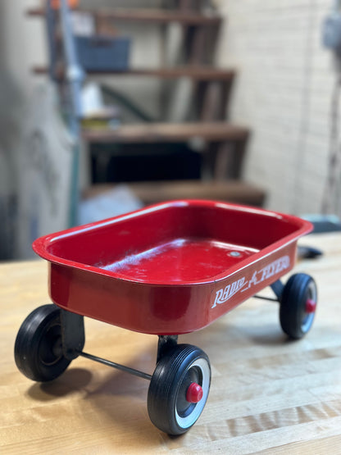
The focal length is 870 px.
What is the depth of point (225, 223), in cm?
111.9
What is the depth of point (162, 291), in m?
0.815
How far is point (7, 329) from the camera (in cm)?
105.4
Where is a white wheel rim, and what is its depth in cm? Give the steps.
Position in the image: (205, 394)
Edge pixels: (187, 427), (206, 361)
Size in the image = √((206 - 187)² + (427 - 361)²) = 69 px
Physical size ≈ 6.7 cm
Distance = focal length · physical size / size in the image = 870 · 6.7 / 69 = 84.5 cm
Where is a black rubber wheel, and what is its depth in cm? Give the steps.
Position in the image: (177, 389)
Edge pixels: (165, 432), (190, 345)
Size in the image = √((190 - 165)² + (432 - 345)²) = 91 px
Physical size ≈ 8.5 cm
Distance = focal length · physical size / size in the image = 870 · 8.5 / 91 = 81.3 cm
